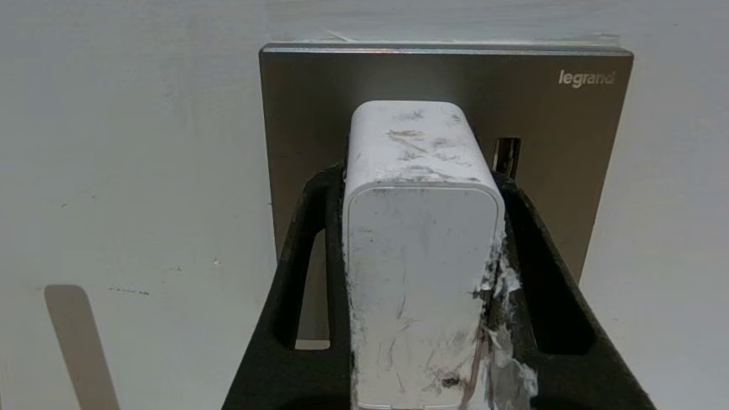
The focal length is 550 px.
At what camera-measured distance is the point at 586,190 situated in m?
0.150

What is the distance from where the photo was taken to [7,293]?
179 millimetres

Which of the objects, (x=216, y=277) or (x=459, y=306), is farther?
(x=216, y=277)

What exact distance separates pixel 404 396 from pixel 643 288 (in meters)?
0.098

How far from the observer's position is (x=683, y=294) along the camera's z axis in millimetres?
174

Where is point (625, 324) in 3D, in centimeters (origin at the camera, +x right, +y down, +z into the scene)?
(8.6, 3.9, 18.0)

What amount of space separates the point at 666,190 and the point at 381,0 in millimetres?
98

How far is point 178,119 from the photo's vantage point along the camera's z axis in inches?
5.91

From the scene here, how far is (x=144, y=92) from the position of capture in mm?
147

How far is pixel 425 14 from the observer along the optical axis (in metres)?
0.137

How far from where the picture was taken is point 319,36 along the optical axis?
0.140 metres

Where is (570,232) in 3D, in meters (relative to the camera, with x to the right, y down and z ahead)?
(0.059, 0.008, 0.156)

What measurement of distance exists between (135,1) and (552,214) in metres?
0.123

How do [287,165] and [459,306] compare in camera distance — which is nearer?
[459,306]

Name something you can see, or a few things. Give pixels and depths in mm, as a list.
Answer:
- brushed-grey square wall socket (564,145): 143 mm
- scuffed white boxy adapter (417,255): 102 mm

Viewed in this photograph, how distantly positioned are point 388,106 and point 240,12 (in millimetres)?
45

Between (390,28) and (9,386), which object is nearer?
(390,28)

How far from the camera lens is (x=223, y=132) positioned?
0.498 ft
